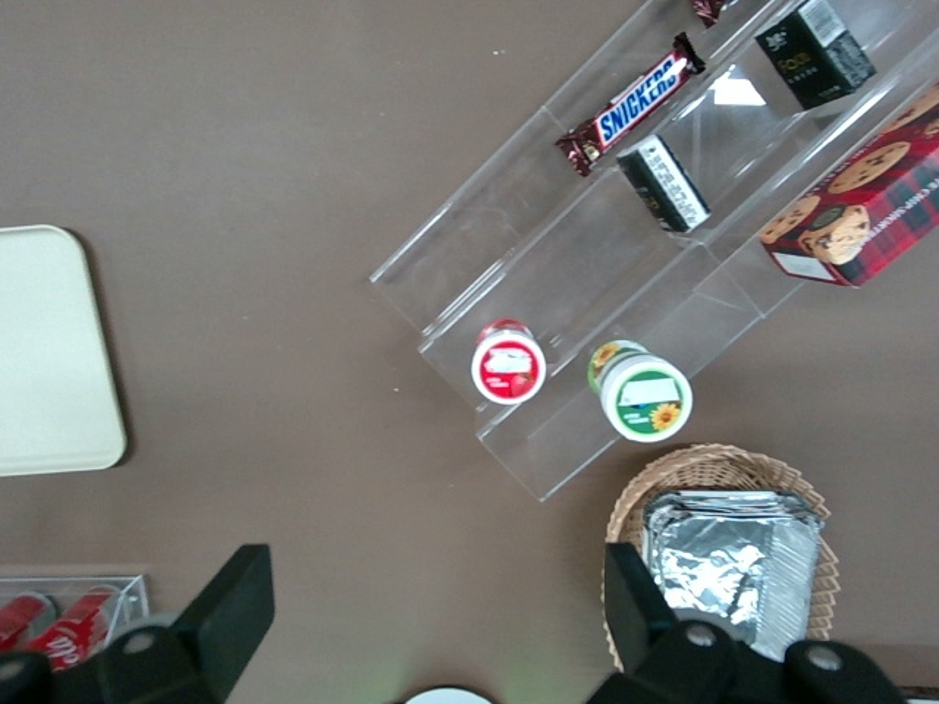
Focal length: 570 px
Along the approach axis only, how far from the fingertips to the small black box at (810,47)?
About 0.278 meters

Which way in the onboard image, up or down, gets the tool pointing at the small black box at (810,47)?
Up

Give the distance from the end effector fingertips to the cookie box at (872,209).
About 0.333 meters

